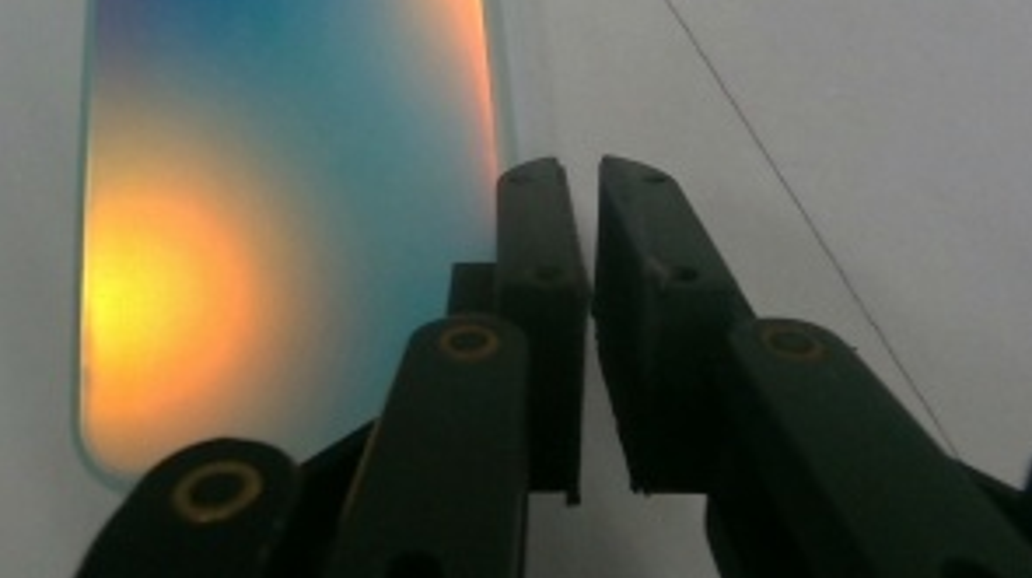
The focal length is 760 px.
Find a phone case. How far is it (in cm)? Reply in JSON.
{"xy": [292, 152], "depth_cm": 13.5}
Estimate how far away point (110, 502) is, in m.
0.125
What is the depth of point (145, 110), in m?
0.140
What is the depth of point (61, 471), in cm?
12.7
